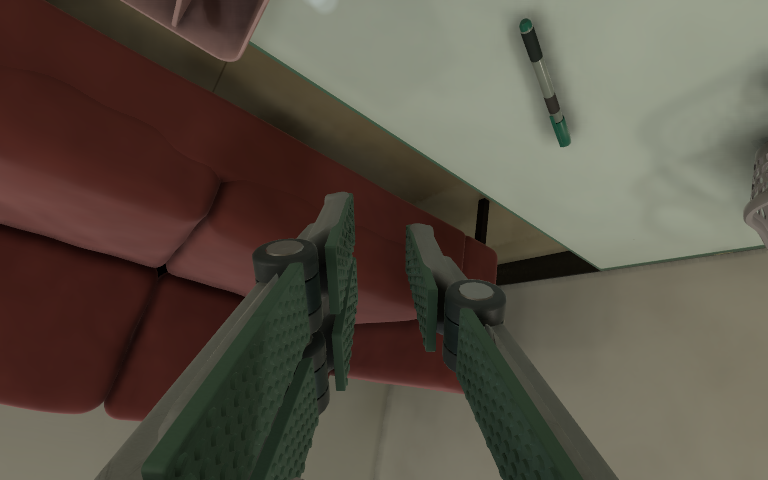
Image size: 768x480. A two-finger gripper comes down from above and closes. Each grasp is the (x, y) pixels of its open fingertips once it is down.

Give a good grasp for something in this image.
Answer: [[529, 90], [568, 79]]

